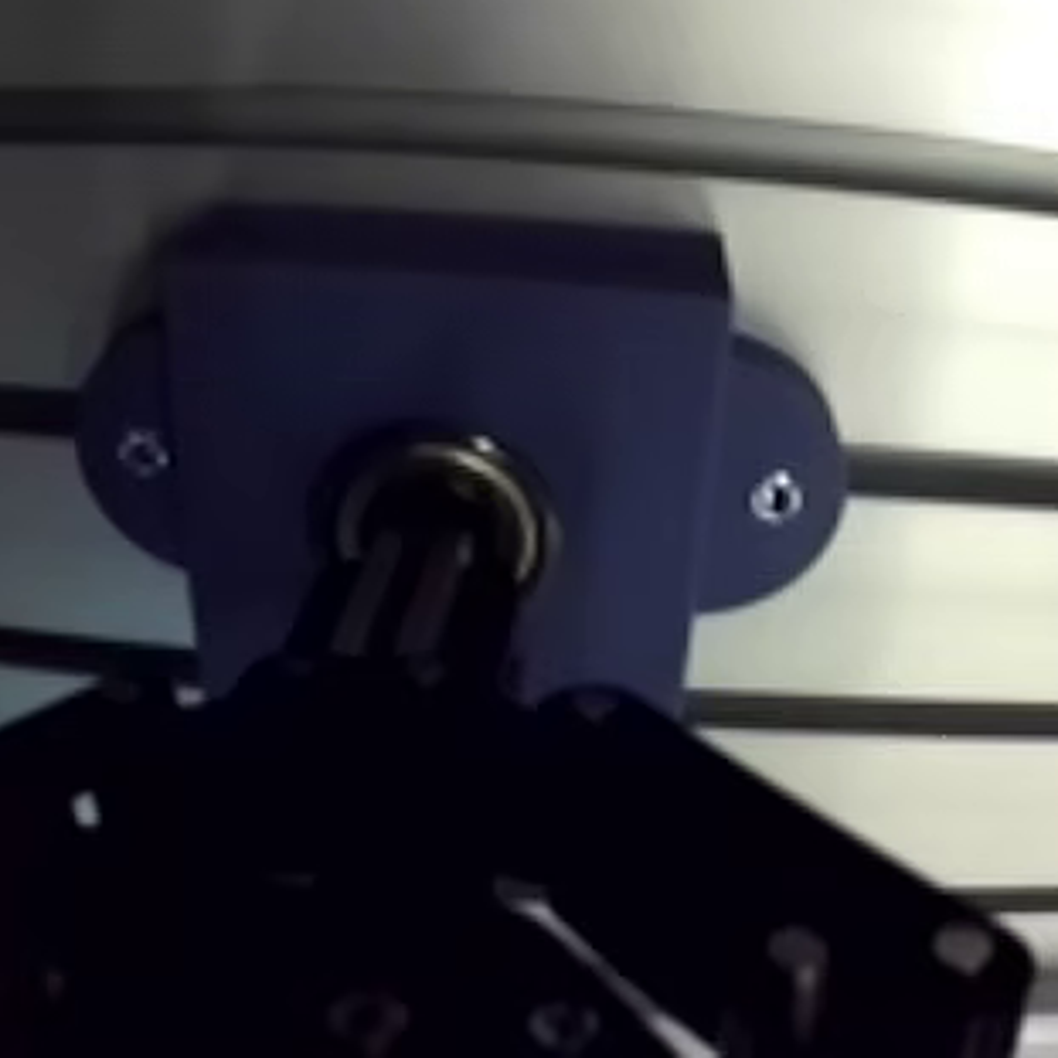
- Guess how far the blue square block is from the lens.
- Approximately 167 mm
